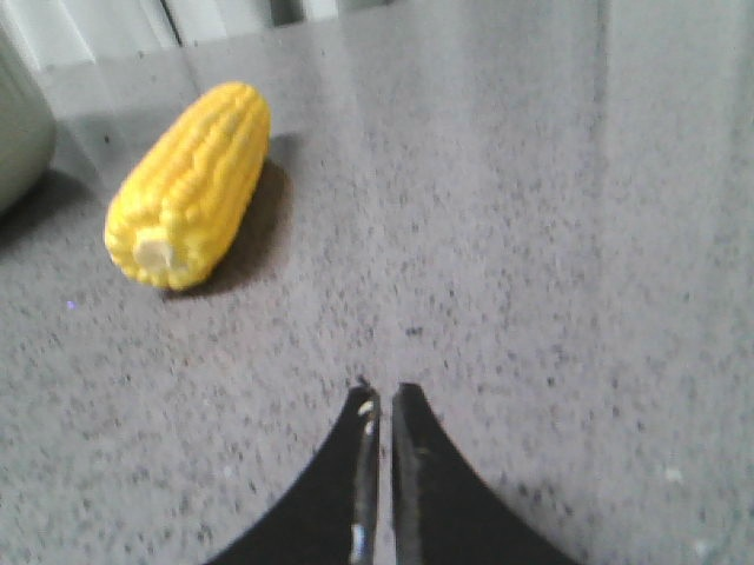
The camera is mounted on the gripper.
### How much more must the gripper move forward for its fingers to be level with the yellow corn?
(A) 264 mm
(B) 118 mm
(C) 176 mm
B

### To center the yellow corn on the gripper's axis, what sideways and vertical motion is required?
(A) left by 77 mm, up by 14 mm
(B) right by 77 mm, up by 14 mm
A

